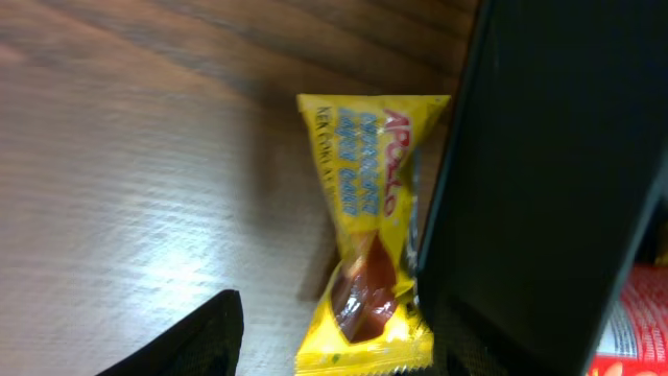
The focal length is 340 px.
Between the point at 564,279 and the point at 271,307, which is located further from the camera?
the point at 271,307

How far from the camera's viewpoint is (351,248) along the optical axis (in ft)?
0.38

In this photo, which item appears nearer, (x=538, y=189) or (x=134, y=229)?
(x=538, y=189)

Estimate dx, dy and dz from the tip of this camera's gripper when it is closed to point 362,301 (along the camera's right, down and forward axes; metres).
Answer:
(0.010, 0.006, 0.025)

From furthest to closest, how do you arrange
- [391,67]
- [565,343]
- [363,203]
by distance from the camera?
1. [391,67]
2. [363,203]
3. [565,343]

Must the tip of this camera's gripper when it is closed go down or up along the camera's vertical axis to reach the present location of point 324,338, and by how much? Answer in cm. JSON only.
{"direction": "down", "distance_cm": 2.2}

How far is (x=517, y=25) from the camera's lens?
0.365 feet

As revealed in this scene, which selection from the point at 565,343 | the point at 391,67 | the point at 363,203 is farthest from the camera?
the point at 391,67

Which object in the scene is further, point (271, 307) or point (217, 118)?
point (271, 307)

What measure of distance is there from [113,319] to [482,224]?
14.7 cm

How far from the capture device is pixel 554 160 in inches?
3.54

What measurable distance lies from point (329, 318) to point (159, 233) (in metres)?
0.07

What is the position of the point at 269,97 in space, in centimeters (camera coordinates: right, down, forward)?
(-2.5, -3.4, 12.7)

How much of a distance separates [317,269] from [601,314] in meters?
0.10

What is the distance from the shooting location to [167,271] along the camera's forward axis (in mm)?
135

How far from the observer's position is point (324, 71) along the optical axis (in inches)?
5.04

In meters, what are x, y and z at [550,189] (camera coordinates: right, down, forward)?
(0.057, 0.000, 0.090)

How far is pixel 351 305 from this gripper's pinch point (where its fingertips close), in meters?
0.03

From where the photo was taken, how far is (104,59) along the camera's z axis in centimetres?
11.5

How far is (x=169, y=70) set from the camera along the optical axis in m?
0.12

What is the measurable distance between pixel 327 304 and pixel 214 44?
0.10m

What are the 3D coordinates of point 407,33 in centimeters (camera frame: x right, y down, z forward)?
(2.7, -6.0, 13.0)

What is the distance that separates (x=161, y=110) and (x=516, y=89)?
0.398ft

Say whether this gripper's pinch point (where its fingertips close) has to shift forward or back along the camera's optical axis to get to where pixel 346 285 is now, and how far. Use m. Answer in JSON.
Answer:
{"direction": "forward", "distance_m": 0.025}

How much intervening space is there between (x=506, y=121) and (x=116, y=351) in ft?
0.57

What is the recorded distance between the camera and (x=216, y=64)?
0.397ft

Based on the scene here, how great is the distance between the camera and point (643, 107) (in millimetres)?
69
